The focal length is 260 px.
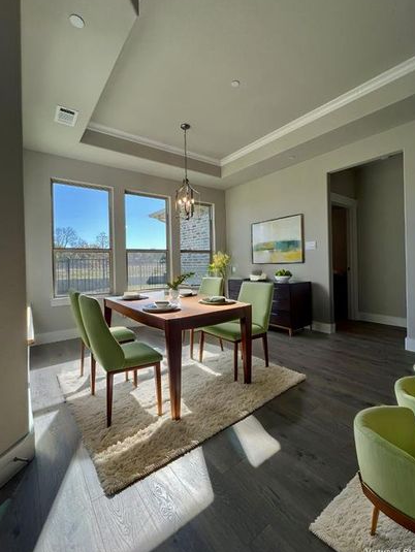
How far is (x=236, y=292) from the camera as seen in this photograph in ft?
16.6

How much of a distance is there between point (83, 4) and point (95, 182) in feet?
9.15

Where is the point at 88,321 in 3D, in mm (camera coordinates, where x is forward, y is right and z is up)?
(1880, -822, -310)

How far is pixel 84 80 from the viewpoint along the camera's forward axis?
2405 millimetres

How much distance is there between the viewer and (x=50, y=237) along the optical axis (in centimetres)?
397

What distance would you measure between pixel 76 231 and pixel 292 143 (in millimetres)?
3532

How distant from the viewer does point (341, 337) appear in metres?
3.82

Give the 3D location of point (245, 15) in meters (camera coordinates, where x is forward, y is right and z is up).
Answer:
(1.94, 0.29, 2.02)

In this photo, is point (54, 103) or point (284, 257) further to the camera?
point (284, 257)

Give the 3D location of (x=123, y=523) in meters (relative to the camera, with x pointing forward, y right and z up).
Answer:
(1.23, -0.36, -1.08)

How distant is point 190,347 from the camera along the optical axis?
10.8 feet

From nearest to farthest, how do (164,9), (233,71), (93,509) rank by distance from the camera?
(93,509), (164,9), (233,71)

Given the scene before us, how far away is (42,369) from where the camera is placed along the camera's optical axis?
116 inches

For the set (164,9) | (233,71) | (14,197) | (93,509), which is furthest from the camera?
(233,71)

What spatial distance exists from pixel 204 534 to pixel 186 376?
1.51 metres

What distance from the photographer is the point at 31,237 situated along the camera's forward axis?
12.6ft

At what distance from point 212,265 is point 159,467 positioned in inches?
157

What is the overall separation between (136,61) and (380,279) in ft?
15.8

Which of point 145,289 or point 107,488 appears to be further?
point 145,289

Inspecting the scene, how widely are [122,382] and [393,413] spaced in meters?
2.27

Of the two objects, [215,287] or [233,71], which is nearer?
[233,71]

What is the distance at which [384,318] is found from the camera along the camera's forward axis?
4.60 m

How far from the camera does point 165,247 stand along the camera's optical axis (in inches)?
202
